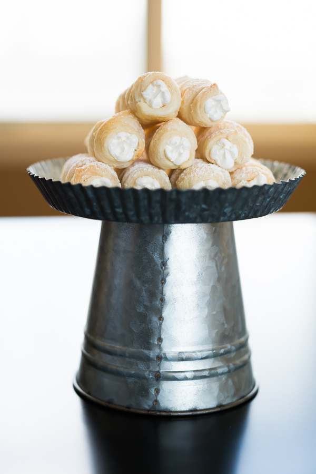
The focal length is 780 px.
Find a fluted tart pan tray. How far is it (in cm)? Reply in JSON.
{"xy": [164, 200], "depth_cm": 58.6}
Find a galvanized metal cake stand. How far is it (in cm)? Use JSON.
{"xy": [167, 292], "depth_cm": 66.2}
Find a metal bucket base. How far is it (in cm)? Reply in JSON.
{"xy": [168, 413], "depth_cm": 66.5}
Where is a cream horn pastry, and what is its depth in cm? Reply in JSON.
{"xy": [151, 98], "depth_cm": 64.5}
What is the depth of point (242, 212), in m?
0.61
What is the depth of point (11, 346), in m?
0.79
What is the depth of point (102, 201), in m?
0.60
